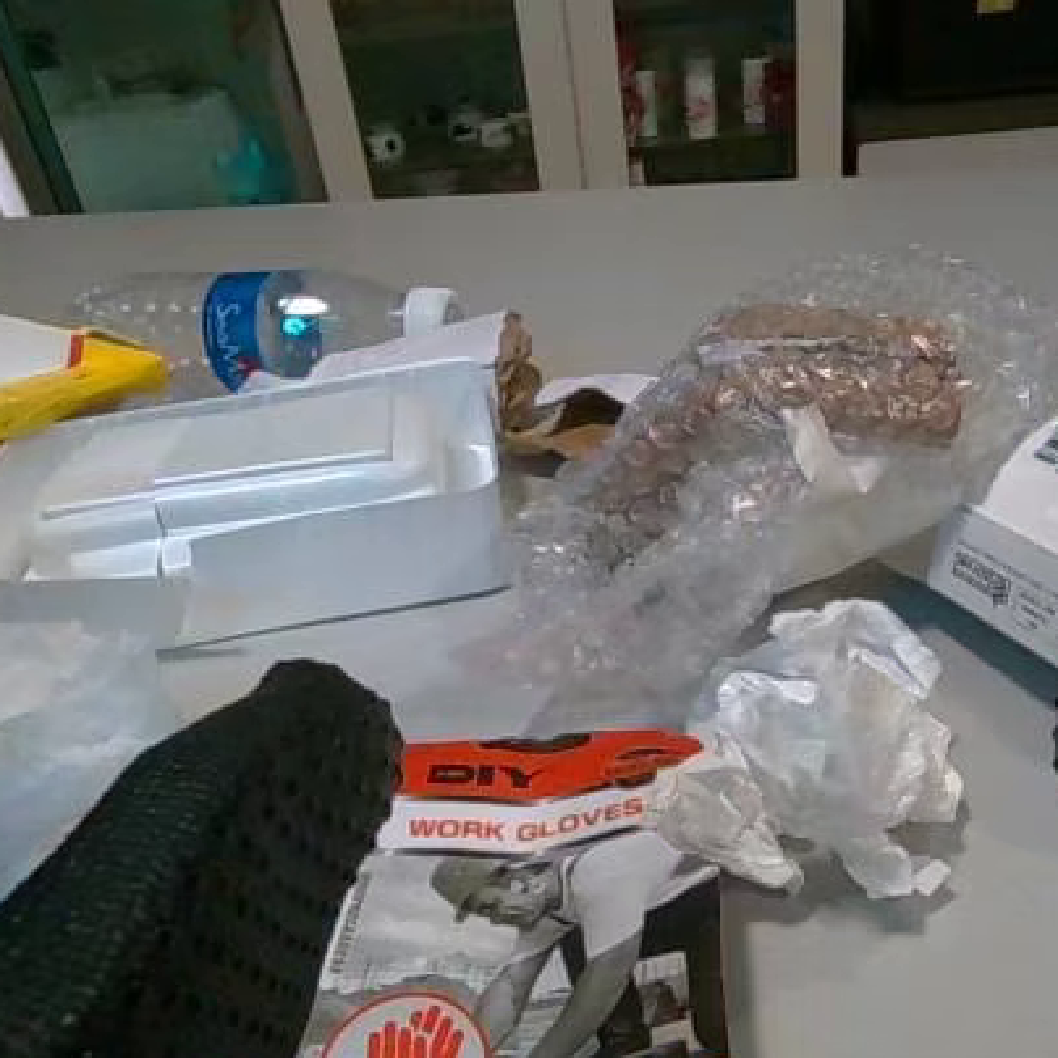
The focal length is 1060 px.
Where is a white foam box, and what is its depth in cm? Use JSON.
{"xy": [200, 522], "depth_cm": 28.0}
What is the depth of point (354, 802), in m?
0.09
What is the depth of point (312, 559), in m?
0.27
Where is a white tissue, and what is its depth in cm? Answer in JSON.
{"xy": [818, 726], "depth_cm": 17.9}
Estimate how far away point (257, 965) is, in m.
0.07
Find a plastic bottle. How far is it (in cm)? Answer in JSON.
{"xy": [234, 326], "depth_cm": 39.1}
